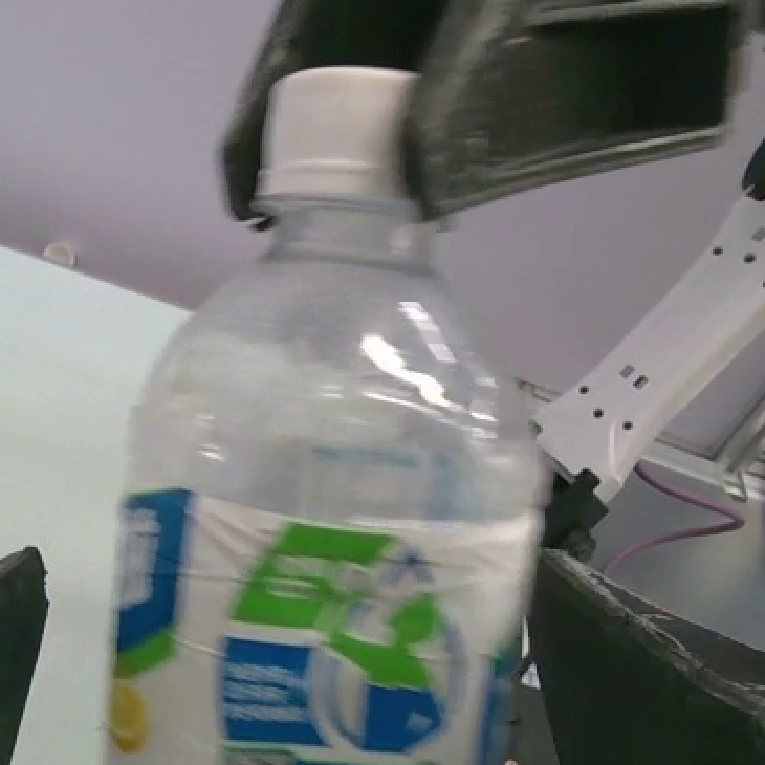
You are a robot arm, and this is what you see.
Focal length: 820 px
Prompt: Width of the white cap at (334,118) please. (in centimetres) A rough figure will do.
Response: Around 2 centimetres across.

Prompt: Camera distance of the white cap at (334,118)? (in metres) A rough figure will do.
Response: Roughly 0.12 metres.

